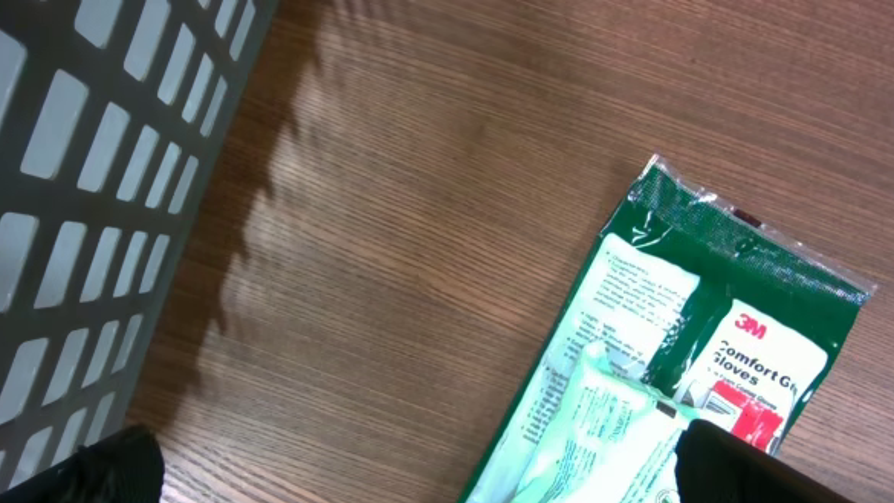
gripper advance to level with the packet at [719, 308]: 5.9 inches.
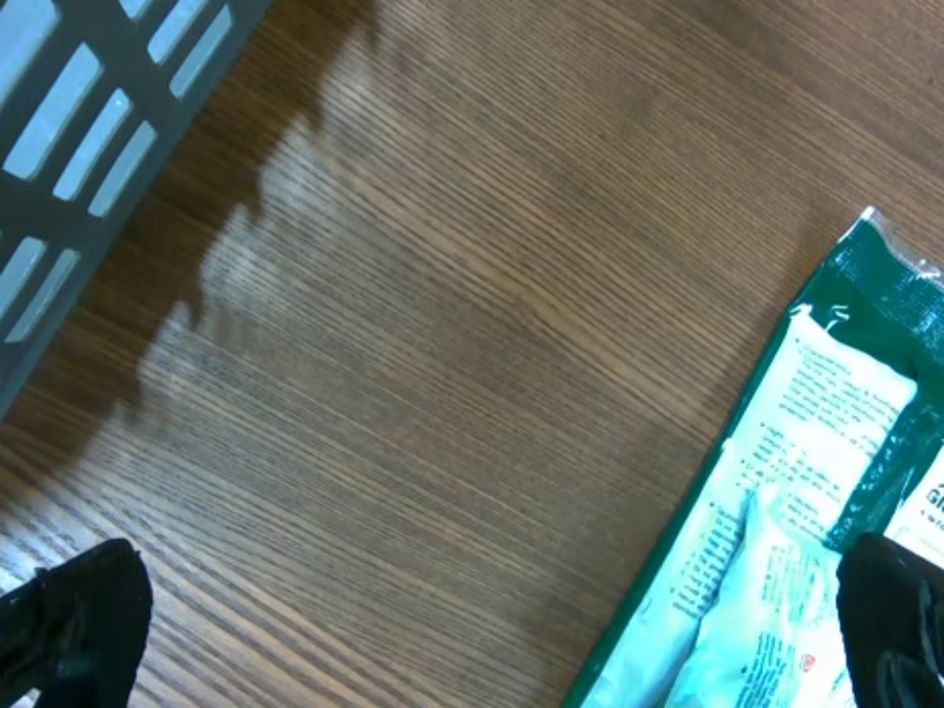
gripper advance to level with the packet at [926, 425]: 5.2 inches.
